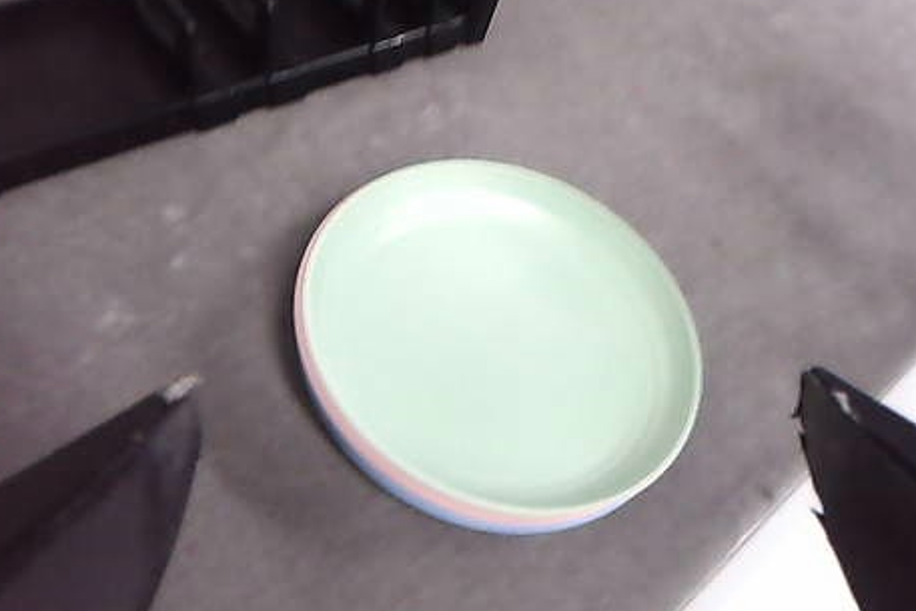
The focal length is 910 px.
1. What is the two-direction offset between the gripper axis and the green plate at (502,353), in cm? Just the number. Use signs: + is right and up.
-0.1, -17.7
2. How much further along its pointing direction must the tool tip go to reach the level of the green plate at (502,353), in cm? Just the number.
30.6
